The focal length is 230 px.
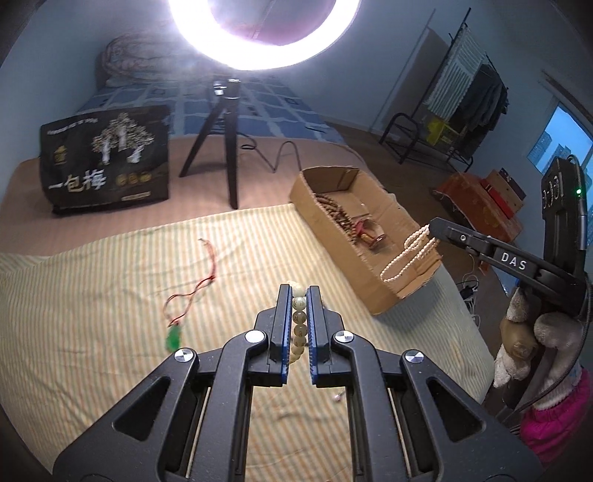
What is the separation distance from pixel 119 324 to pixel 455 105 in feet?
8.25

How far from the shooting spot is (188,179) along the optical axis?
37.7cm

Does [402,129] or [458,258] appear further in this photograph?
[402,129]

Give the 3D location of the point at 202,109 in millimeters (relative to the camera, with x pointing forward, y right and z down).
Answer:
(615, -304, -403)

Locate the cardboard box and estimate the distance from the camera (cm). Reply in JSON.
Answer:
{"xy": [334, 223], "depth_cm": 31.4}

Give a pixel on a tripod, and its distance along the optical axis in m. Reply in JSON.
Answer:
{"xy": [230, 148], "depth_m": 0.322}

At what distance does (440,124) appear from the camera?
5.467ft

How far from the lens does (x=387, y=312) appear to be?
0.32 m

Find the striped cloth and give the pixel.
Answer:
(93, 297)

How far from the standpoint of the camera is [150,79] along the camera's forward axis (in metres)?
0.67

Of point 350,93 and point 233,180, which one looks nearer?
point 233,180

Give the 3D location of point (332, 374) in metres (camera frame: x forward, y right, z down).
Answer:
(0.069, 0.012, 0.049)

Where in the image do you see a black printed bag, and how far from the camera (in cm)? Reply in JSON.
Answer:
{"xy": [108, 156], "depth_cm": 23.1}

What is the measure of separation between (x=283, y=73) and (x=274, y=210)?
146.9cm

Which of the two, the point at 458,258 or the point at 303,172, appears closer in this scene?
the point at 303,172

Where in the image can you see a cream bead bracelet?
(298, 319)

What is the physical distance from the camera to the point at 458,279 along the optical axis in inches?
39.21

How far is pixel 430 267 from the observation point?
1.205 ft

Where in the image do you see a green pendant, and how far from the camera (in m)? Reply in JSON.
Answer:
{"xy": [173, 337], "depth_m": 0.206}

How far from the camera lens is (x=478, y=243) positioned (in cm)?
13.0

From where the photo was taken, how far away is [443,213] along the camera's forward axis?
143.8cm

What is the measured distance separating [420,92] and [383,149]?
0.88 m

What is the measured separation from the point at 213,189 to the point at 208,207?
1.80 inches
